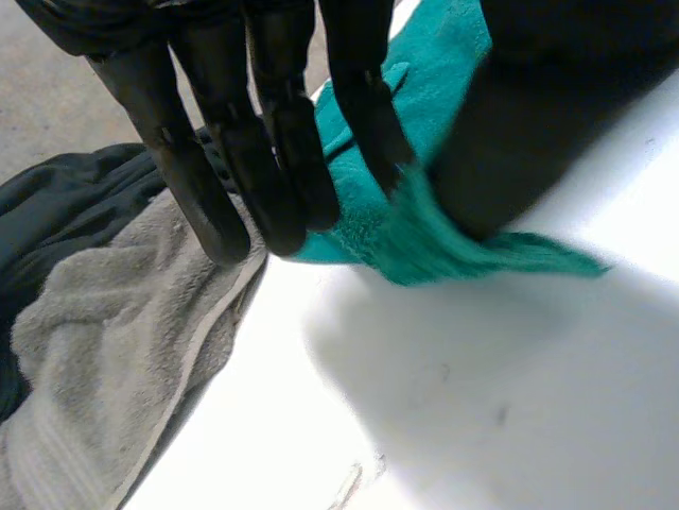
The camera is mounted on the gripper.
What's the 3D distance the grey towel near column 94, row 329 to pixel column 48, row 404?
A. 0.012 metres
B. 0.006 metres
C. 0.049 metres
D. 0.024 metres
C.
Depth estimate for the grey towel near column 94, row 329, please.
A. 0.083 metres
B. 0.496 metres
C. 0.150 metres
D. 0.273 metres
D.
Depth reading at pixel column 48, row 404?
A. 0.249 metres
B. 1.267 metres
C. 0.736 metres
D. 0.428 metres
A.
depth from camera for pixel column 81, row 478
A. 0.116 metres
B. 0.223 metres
B.
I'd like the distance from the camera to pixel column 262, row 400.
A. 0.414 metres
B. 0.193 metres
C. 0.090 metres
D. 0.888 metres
B.
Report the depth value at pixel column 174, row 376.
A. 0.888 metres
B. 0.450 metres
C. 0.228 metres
C.
